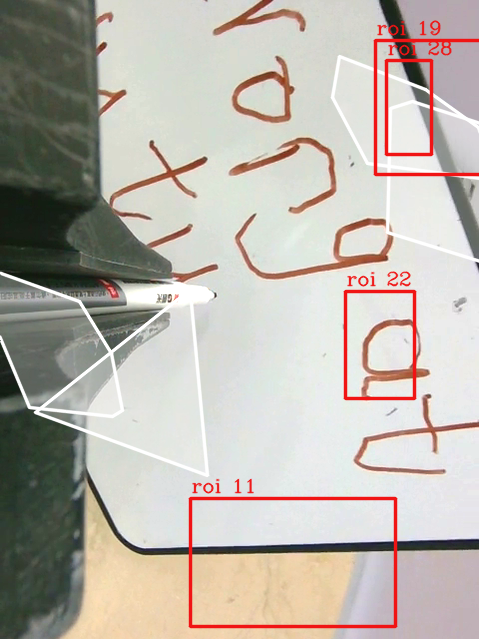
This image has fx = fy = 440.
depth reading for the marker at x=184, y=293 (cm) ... 15
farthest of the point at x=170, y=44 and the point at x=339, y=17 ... point at x=170, y=44
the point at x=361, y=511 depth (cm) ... 23
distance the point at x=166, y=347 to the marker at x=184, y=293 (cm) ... 10
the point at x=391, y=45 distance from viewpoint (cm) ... 16
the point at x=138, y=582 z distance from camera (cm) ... 35
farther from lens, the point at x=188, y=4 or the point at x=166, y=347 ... point at x=166, y=347
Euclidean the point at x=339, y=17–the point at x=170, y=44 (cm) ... 8
